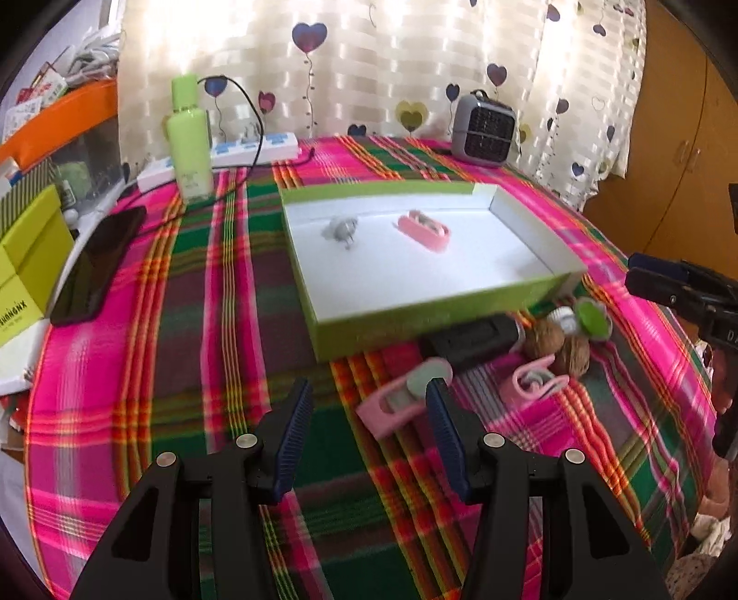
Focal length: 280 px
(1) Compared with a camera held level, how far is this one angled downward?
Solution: approximately 46 deg
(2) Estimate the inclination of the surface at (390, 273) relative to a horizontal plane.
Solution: approximately 0 deg
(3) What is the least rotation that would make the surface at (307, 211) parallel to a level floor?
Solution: approximately 86 deg
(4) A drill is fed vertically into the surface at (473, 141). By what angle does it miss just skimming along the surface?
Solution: approximately 5 deg
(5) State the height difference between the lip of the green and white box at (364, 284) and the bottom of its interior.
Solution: approximately 3 centimetres
